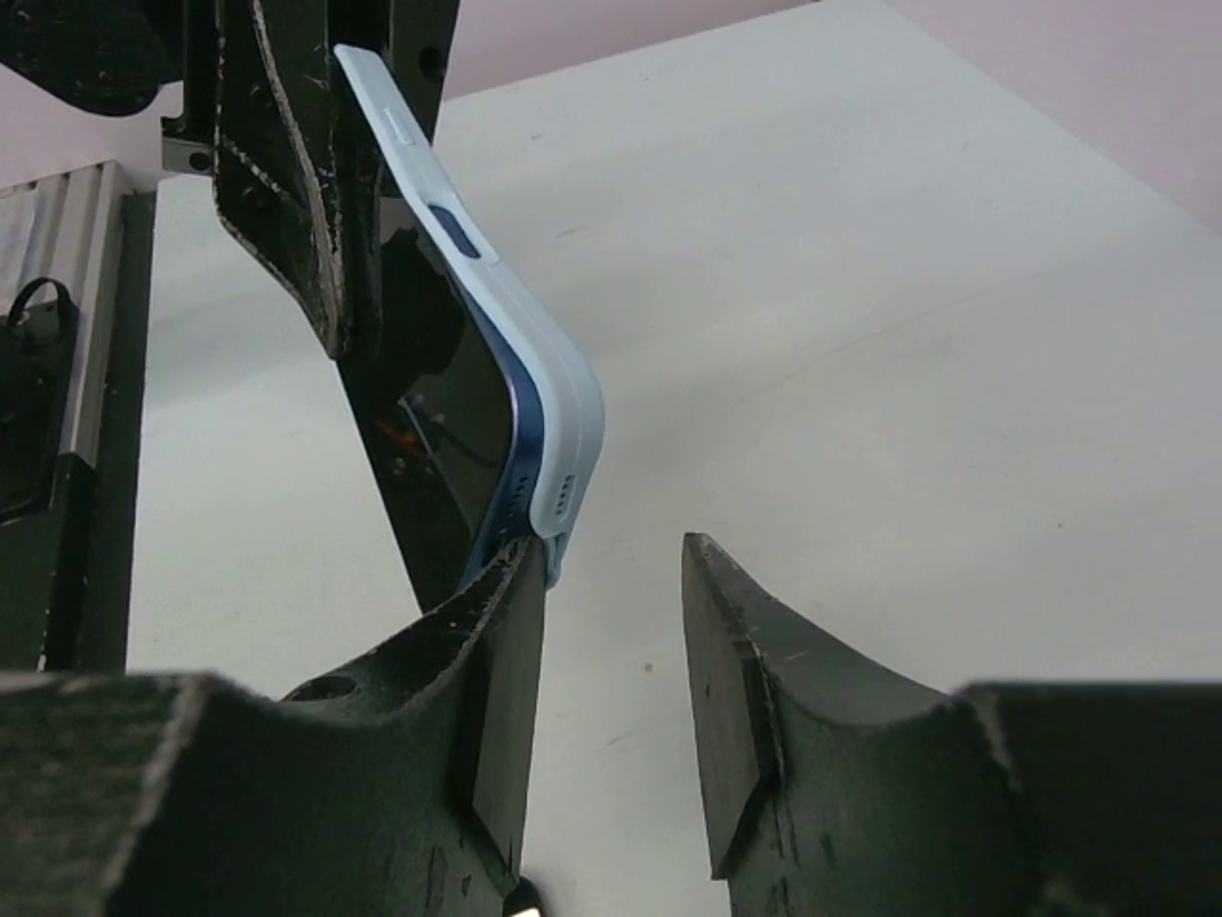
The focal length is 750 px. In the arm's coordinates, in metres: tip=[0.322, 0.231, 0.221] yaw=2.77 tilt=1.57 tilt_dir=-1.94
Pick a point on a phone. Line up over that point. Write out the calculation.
Phone: at (510, 436)
Going straight down, the gripper lands at: (613, 547)
Gap right in the picture ≈ -0.014 m
Gap up in the picture ≈ 0.000 m
Picture right, in the arm's axes = (cos(yaw), sin(yaw)) = (cos(2.77), sin(2.77)) = (-0.932, 0.363)
Picture up, in the arm's axes = (-sin(yaw), cos(yaw)) = (-0.363, -0.932)
Move = gap right × picture right + gap up × picture up = -0.014 × (-0.932, 0.363) + 0.000 × (-0.363, -0.932) = (0.013, -0.005) m
Goal = tip + move = (0.322, 0.231) + (0.013, -0.005) = (0.335, 0.226) m
Length of the move = √(0.013² + (-0.005)²) = 0.014 m
Lined up already (within 0.02 m)? 0.014 < 0.02, so yes
